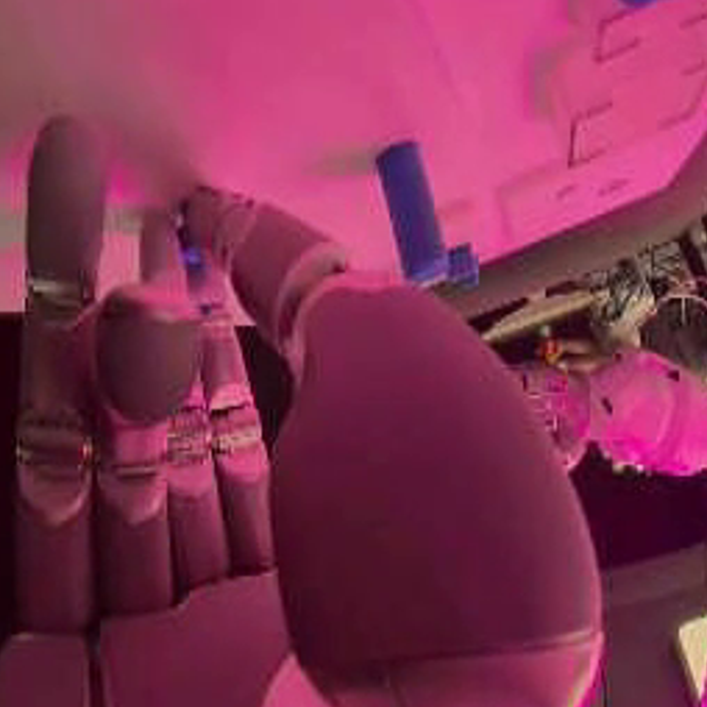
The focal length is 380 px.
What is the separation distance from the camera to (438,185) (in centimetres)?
17.6

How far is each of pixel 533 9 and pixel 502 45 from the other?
0.046ft

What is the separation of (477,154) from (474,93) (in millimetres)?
43

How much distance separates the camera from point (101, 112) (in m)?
0.073

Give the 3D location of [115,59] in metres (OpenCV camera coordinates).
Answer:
(-0.051, -0.053, 0.063)

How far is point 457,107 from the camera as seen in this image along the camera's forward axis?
4.91 inches

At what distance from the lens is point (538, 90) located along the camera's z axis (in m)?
0.125

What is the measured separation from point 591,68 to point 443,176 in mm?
78

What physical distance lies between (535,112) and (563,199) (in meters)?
0.113

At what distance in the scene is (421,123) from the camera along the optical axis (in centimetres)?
12.9

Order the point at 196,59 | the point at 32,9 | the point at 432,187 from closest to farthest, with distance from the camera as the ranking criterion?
the point at 32,9 < the point at 196,59 < the point at 432,187

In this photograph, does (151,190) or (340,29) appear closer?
(340,29)

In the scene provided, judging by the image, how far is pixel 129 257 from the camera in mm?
143

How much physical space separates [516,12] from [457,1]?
0.022 m

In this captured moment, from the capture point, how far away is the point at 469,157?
0.160m

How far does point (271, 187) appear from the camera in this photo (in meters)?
0.135

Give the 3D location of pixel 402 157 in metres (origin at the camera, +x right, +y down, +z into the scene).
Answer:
(0.017, -0.052, 0.119)

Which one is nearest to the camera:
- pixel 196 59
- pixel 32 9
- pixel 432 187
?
pixel 32 9

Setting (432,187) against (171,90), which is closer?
(171,90)

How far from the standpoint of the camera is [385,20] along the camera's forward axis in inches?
3.26

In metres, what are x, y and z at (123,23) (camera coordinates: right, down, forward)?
(-0.045, -0.056, 0.056)
